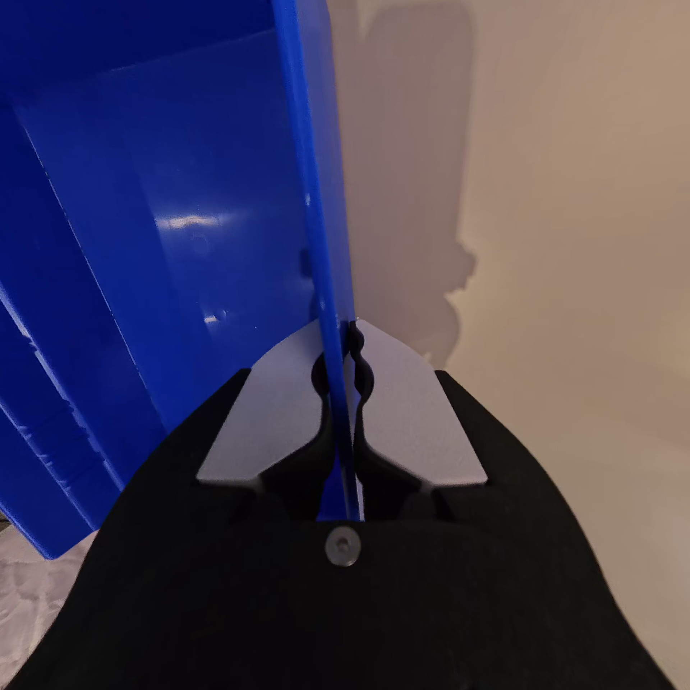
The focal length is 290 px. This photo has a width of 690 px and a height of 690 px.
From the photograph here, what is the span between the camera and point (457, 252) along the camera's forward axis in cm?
15.5

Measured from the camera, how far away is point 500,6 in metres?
0.11

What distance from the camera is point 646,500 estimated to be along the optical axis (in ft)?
0.66

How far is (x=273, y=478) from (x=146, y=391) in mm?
232

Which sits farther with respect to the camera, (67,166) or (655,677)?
(67,166)

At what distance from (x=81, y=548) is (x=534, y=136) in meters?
0.65

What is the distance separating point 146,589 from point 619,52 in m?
0.21

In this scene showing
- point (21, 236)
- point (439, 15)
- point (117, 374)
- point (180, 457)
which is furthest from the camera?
point (117, 374)

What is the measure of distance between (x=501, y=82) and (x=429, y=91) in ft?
0.10

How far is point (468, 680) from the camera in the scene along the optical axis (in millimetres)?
36

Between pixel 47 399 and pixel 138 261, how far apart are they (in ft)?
0.34

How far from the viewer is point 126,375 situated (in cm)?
22.5

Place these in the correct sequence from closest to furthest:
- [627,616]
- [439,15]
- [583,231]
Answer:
[439,15] → [583,231] → [627,616]

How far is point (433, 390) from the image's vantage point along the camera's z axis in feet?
0.28

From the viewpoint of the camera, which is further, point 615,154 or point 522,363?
point 522,363

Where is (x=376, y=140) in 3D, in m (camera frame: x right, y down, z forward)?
(0.015, -0.099, 0.141)

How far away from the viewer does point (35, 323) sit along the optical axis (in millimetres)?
174

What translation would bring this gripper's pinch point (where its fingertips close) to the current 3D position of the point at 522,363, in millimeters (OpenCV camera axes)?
(108, 22, 33)

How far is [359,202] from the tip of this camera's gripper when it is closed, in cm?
6.7

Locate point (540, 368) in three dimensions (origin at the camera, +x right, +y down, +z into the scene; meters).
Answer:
(0.118, 0.014, 0.175)

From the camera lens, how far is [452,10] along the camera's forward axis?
117 mm

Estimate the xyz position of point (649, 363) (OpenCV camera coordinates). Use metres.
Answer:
(0.169, 0.010, 0.161)

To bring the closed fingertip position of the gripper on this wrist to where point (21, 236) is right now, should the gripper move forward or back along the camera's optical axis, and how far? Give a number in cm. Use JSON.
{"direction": "forward", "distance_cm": 2.2}

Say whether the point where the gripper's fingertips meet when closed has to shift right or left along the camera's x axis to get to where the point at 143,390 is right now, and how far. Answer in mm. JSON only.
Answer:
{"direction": "left", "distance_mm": 165}

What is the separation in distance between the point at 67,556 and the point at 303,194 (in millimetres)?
588

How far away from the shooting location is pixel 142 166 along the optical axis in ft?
0.52

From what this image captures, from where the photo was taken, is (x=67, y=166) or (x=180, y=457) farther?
(x=67, y=166)
